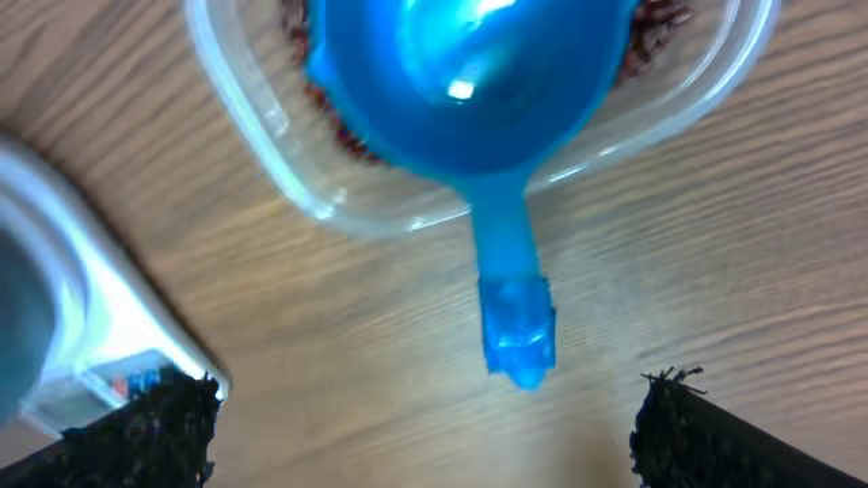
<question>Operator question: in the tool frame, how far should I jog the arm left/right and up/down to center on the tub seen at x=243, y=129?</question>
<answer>3.7 in left / 1.2 in up</answer>
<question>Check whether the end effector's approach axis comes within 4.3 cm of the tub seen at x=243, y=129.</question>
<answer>No</answer>
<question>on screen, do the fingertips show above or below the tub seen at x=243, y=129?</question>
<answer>Below</answer>
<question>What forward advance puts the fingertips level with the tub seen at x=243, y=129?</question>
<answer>Roughly 5.9 in</answer>
